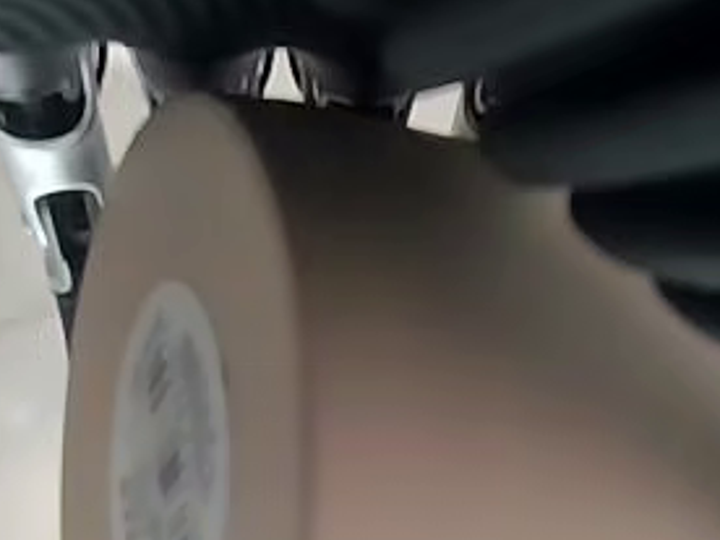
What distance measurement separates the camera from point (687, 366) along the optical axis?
0.087 meters

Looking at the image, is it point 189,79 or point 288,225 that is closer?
point 288,225

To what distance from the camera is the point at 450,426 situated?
0.230ft

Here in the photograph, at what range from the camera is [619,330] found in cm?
8.4

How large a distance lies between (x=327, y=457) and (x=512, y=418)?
0.019 meters

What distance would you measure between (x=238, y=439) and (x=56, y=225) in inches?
2.86

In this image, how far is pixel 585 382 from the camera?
0.079 metres

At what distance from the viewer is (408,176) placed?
8.6 centimetres

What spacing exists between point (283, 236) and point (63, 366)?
28.78 inches

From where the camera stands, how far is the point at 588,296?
0.085 metres

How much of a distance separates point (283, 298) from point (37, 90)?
58 millimetres

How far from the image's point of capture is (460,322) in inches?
2.98

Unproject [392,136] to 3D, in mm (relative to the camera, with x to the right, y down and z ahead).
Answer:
(3, -14, 92)

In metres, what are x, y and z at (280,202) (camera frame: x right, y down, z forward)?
(-0.007, -0.006, 0.076)

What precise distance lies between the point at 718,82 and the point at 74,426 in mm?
88

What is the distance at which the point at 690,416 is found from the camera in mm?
84

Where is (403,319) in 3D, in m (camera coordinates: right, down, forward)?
(0.004, 0.005, 0.073)

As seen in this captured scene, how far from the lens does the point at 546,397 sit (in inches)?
2.99
